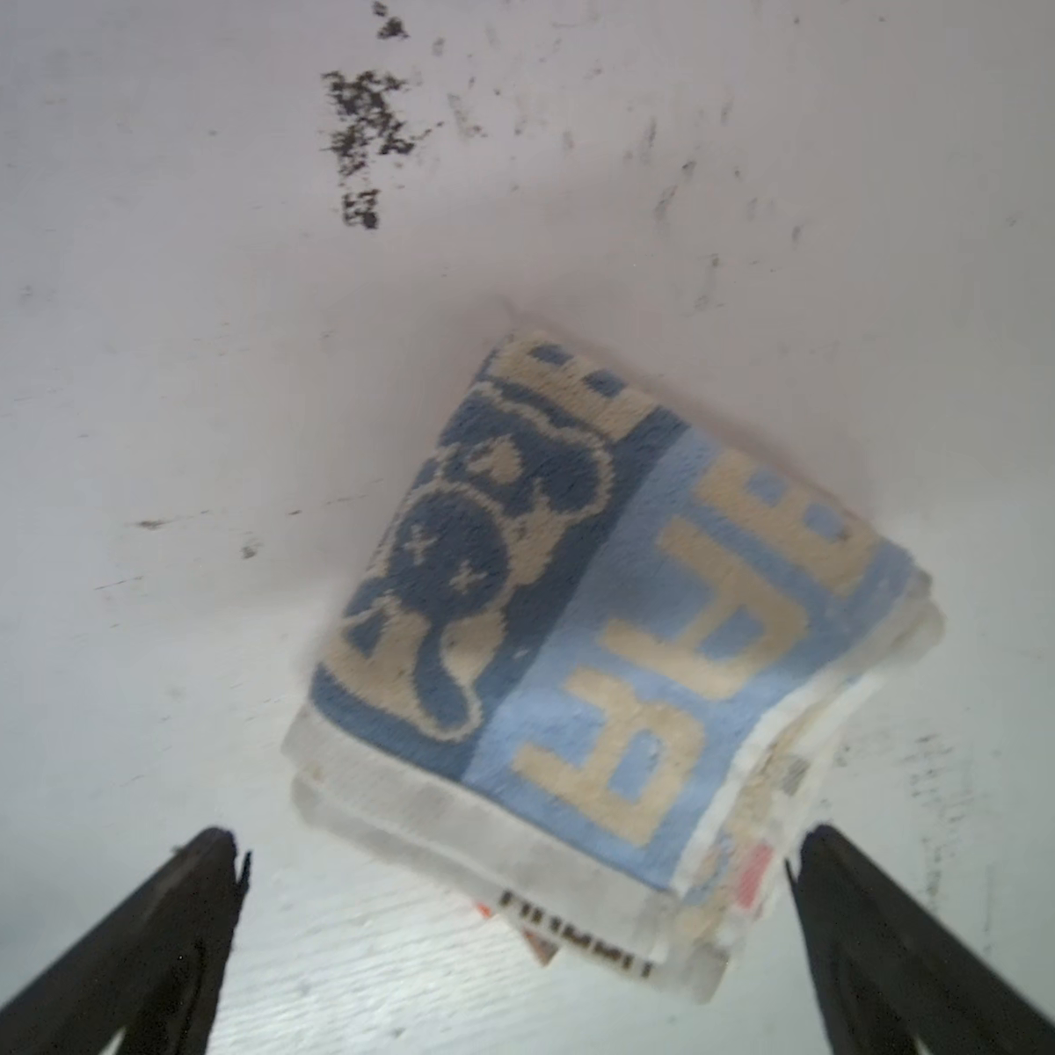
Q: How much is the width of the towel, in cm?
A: 13.5 centimetres, roughly.
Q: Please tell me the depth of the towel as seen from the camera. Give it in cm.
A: Depth: 14.7 centimetres.
